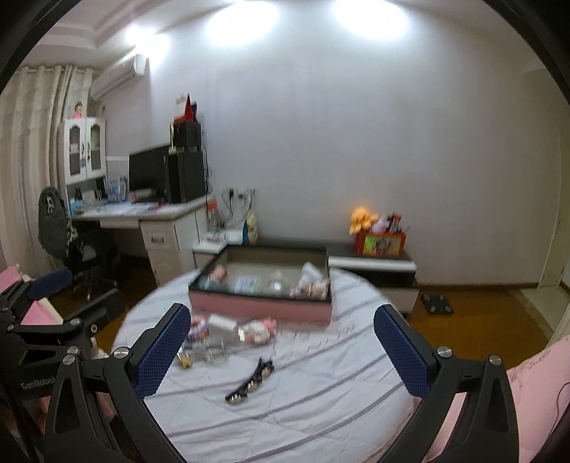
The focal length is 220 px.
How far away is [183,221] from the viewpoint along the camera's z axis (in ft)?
4.208

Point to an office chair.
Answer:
[86, 259]

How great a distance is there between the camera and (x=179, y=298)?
44.3 cm

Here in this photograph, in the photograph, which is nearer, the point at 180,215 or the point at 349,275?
the point at 349,275

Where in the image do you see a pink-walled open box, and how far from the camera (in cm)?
[260,310], 38.7 cm

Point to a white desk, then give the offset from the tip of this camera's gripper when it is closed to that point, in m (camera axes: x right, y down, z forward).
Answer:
[150,213], offset (-0.817, -0.228, 1.068)

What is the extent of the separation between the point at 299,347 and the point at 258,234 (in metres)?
1.384

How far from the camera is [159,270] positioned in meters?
1.332

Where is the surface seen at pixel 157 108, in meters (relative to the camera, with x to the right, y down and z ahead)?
(-1.092, -1.207, 1.447)

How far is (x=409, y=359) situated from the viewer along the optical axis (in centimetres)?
6.9

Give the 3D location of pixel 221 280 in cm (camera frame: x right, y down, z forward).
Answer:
(-12.9, 7.9, 46.4)

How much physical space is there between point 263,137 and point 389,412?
5.151 feet

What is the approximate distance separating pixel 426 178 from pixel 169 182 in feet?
5.882

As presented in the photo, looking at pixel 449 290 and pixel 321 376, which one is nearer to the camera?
pixel 321 376

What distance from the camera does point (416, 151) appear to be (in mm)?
1224

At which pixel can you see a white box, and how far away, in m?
(223, 322), 0.336 m

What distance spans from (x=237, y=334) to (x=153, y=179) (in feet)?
5.442

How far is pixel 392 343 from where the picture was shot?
0.086 metres

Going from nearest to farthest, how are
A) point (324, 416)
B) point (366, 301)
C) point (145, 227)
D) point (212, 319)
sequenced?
1. point (324, 416)
2. point (212, 319)
3. point (366, 301)
4. point (145, 227)

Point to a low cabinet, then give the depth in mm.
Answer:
(374, 265), 1210 mm

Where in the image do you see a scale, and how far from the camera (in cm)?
[436, 303], 136.1 cm

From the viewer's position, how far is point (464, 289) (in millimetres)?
1458

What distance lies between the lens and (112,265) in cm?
156.8
